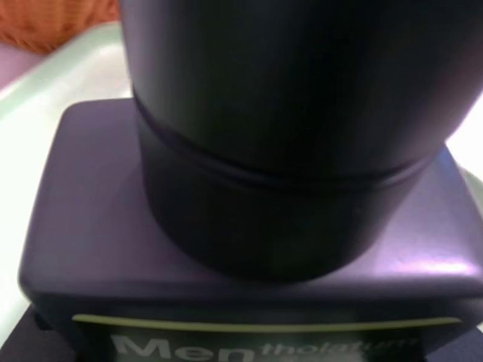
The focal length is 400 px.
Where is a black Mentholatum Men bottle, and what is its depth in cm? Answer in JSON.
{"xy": [259, 258], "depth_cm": 6.5}
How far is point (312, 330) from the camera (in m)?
0.076
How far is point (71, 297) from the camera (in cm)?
6.9
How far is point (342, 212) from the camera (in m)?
0.058
